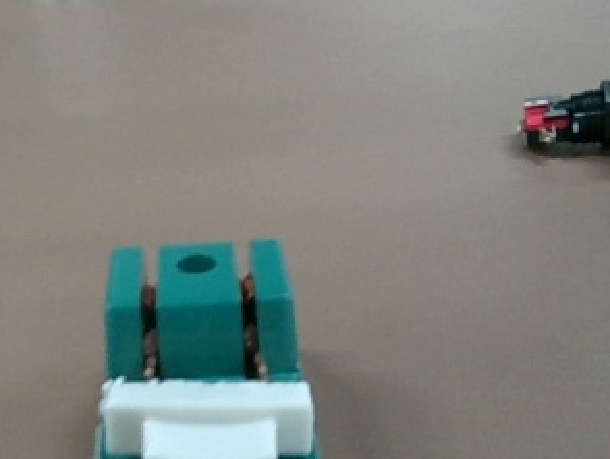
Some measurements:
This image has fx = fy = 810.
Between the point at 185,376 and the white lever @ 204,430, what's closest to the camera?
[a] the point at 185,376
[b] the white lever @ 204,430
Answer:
b
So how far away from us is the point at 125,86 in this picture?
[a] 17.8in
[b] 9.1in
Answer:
a
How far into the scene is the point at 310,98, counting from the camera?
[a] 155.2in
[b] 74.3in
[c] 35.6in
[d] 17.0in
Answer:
d
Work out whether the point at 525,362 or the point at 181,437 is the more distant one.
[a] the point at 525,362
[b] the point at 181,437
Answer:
a
